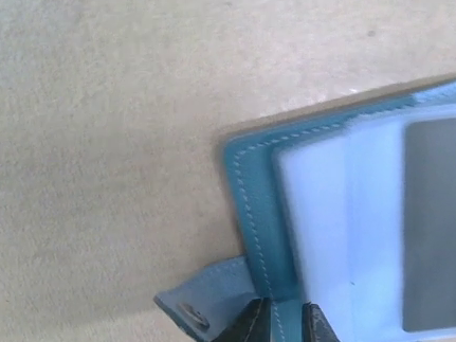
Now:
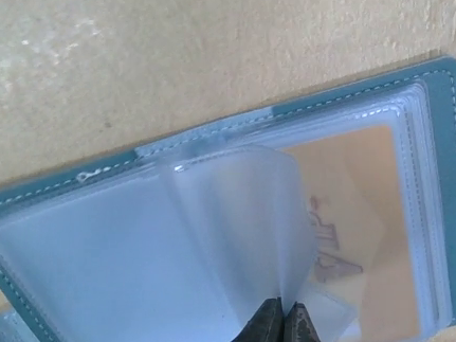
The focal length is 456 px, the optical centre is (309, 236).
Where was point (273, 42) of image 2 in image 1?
out of view
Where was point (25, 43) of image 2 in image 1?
out of view
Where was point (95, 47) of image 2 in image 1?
out of view
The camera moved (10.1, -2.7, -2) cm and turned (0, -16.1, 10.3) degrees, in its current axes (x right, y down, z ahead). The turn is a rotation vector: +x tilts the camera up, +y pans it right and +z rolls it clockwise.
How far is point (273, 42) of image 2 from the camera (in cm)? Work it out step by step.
Same point in image 1: out of view, so can't triangulate
Depth by eye ≈ 13.1 cm
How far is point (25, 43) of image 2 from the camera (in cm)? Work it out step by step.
Same point in image 1: out of view, so can't triangulate
Depth by eye ≈ 12.3 cm
